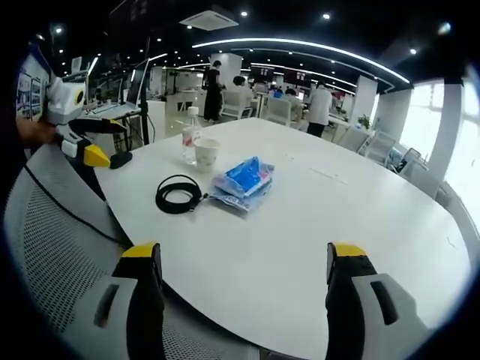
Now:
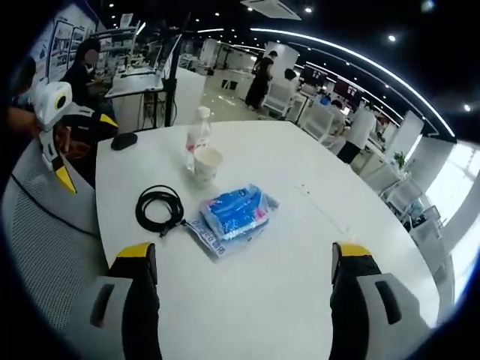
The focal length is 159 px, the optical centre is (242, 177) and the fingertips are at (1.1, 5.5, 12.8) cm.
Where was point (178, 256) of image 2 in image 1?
[208, 222]
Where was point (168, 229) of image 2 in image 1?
[195, 205]
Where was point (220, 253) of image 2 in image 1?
[247, 208]
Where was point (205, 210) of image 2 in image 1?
[219, 182]
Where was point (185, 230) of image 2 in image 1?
[208, 202]
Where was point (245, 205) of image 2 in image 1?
[249, 171]
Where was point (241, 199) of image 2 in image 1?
[244, 166]
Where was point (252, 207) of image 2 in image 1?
[254, 172]
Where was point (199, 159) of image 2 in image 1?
[200, 145]
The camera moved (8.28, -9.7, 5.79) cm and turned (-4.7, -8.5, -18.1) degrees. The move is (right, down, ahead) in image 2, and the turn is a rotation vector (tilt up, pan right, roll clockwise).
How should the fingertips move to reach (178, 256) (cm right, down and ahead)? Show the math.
In image 1: (208, 222)
Lens distortion: too large to triangulate
Depth by eye ≈ 25.3 cm
Right of the camera ≈ -12.1 cm
Down from the camera ≈ 14.8 cm
From the fingertips = (right, down, depth) − fingertips = (-12.1, 14.8, 25.3) − (1.1, 5.5, 12.8) = (-13.2, 9.3, 12.5) cm
Between the fingers? no
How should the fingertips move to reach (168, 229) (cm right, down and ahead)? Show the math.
In image 1: (195, 205)
Lens distortion: too large to triangulate
Depth by eye ≈ 27.3 cm
Right of the camera ≈ -14.5 cm
Down from the camera ≈ 10.3 cm
From the fingertips = (right, down, depth) − fingertips = (-14.5, 10.3, 27.3) − (1.1, 5.5, 12.8) = (-15.6, 4.8, 14.5) cm
Between the fingers? no
